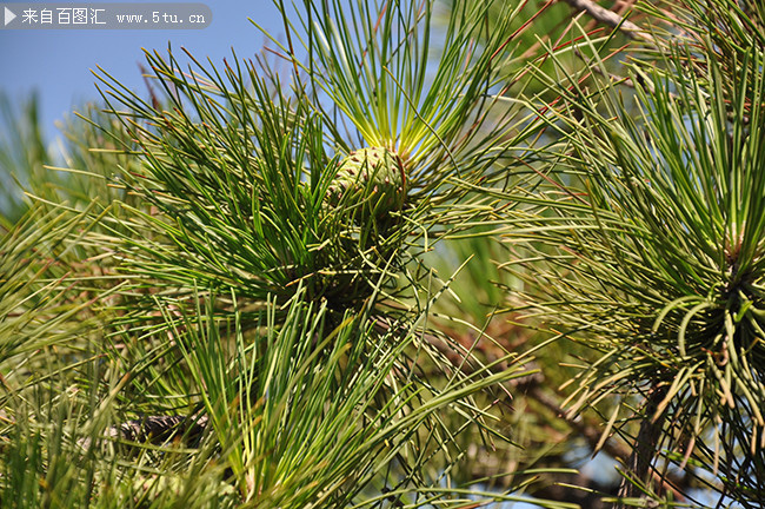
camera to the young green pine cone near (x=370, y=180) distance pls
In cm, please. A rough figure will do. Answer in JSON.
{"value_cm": 58}
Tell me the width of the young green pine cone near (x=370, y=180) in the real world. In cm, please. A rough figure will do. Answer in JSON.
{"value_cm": 4}
